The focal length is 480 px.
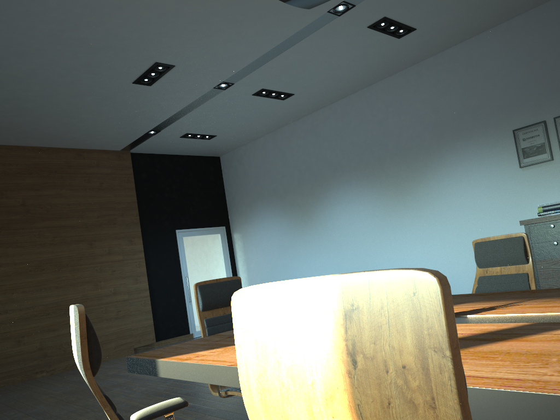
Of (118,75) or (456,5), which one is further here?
(118,75)

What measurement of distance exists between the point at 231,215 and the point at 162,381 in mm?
5192

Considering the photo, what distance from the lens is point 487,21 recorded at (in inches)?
234

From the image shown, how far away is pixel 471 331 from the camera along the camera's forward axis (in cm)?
179

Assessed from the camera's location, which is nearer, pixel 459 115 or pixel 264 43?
pixel 264 43

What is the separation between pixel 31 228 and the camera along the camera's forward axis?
25.6ft

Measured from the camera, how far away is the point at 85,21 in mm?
4597

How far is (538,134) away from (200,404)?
492cm

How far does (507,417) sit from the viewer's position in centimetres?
108

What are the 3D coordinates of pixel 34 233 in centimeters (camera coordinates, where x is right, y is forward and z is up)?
(-396, 781, -1)

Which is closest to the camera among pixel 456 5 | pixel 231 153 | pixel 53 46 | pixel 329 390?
pixel 329 390

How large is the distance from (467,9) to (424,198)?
254 centimetres

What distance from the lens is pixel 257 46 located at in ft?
18.6

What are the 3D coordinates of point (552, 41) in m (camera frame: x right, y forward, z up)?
(3.18, 5.66, 2.23)

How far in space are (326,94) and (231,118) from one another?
1.66 meters

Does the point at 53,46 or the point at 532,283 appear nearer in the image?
the point at 532,283

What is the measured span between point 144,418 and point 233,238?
342 inches

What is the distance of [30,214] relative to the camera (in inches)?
308

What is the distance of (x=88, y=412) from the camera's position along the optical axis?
483cm

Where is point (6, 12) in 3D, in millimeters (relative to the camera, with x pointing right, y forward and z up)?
(-2409, 4263, 1937)

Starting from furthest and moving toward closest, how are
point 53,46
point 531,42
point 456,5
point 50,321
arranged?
point 50,321
point 531,42
point 456,5
point 53,46

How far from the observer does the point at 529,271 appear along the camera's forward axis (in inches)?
122

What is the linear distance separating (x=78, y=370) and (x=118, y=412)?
7025mm
